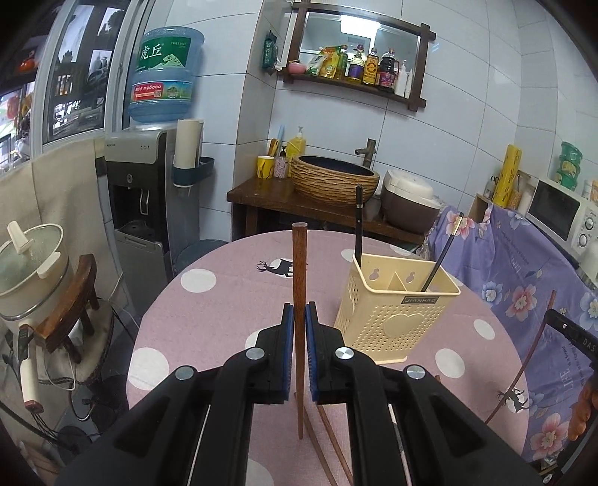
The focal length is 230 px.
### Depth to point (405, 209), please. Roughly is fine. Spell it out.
Seventy-five centimetres

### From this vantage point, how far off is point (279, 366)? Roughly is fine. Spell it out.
Seven centimetres

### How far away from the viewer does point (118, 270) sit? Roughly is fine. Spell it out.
Eighty-six centimetres

